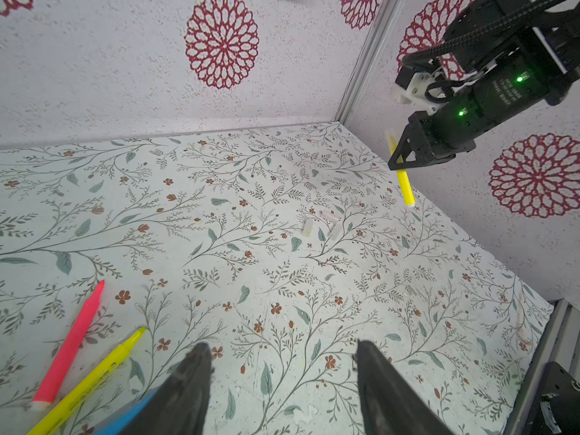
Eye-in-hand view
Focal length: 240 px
I'm trying to figure out if pixel column 4, row 151 or pixel column 234, row 81 is closer to the camera. Which?
(a) pixel column 4, row 151 (b) pixel column 234, row 81
Answer: a
I need to know: is pixel column 37, row 258 nearer the camera than pixel column 144, row 130 is?
(a) Yes (b) No
Answer: a
At what distance from the camera does pixel column 343, row 53 appear?
(a) 1.119 m (b) 0.723 m
Answer: b
If you measured straight from pixel column 55, row 52 to pixel column 153, row 92 with a ruler, what would you get?
(a) 0.262 m (b) 0.154 m (c) 0.090 m
Answer: b
Does pixel column 153, row 92 or pixel column 55, row 52 sit farther from the camera?
(a) pixel column 153, row 92 (b) pixel column 55, row 52
Answer: a
